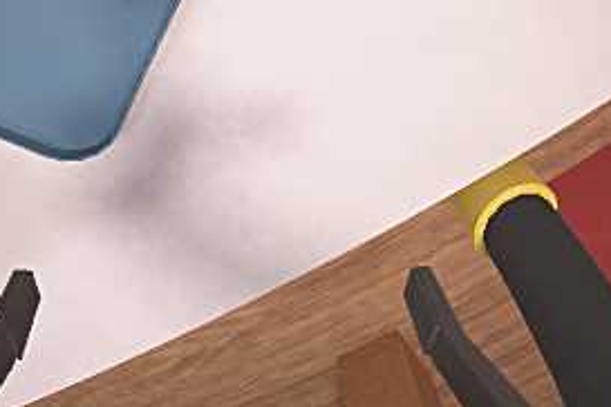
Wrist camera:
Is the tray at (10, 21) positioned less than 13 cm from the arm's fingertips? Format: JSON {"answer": false}
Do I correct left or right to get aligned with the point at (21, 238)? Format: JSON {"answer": "left"}
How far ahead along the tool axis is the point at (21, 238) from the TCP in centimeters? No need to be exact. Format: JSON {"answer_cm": 25}
